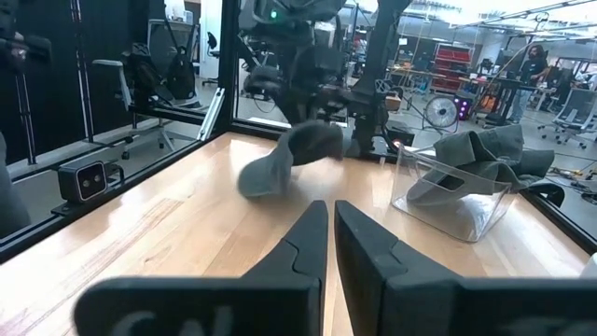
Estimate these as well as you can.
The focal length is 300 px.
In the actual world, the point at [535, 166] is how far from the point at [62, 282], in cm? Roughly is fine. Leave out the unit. 67
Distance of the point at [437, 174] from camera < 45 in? yes
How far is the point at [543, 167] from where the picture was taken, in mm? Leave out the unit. 500
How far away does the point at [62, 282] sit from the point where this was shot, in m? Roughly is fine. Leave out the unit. 0.30
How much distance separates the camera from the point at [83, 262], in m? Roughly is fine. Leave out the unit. 0.32
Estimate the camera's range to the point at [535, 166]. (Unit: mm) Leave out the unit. 498
